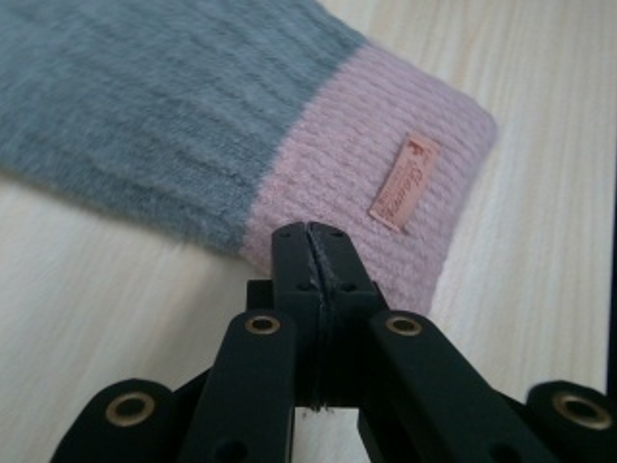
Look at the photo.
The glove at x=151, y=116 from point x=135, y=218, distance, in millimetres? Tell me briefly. The estimated distance from point x=135, y=218 to the glove at x=151, y=116 is 32 millimetres.
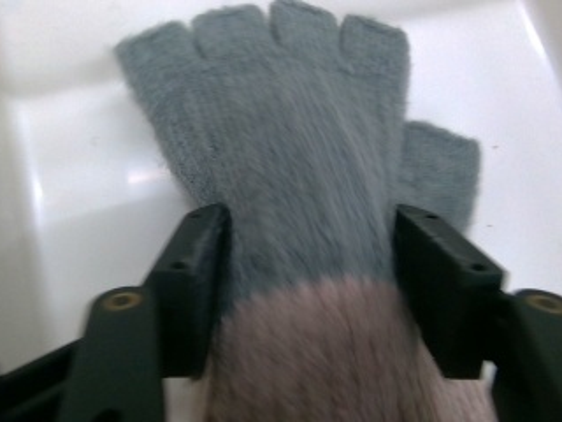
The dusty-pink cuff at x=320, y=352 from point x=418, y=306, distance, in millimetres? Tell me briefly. The estimated distance from point x=418, y=306 to the dusty-pink cuff at x=320, y=352 is 24 millimetres.
